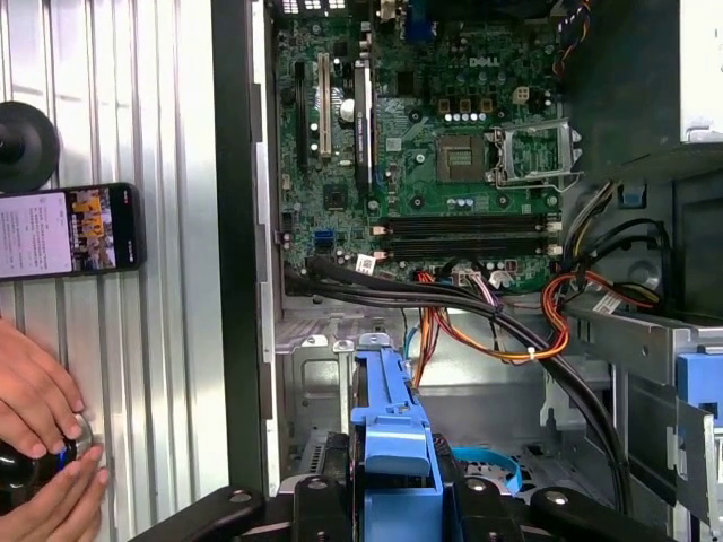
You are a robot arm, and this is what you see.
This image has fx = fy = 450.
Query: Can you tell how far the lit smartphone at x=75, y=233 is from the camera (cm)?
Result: 39.9
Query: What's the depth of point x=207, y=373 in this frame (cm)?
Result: 41.4
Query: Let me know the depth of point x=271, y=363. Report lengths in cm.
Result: 24.5
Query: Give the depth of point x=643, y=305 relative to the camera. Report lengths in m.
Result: 0.347
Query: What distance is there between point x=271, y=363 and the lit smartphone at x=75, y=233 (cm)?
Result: 27.3
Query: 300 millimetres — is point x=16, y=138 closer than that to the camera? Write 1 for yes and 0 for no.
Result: 0
